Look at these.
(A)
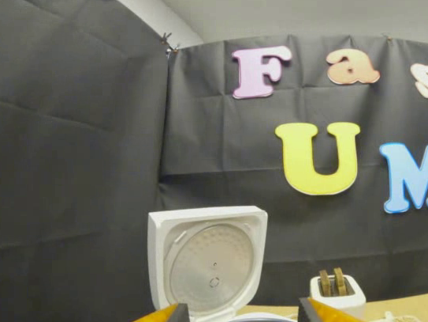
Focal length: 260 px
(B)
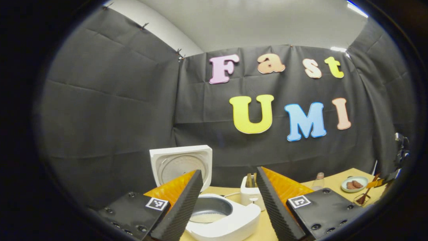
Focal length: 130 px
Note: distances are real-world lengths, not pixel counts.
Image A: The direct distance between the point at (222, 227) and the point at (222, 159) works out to 64.7 cm.
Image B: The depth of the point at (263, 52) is 101.4 cm.
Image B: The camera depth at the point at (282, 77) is 91.2 cm.
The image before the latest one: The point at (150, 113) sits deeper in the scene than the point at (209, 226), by 73.0 cm.
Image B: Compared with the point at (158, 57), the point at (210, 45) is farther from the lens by 170.2 cm.
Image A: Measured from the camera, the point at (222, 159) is 107.4 cm away.
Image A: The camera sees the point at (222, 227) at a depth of 44.3 cm.
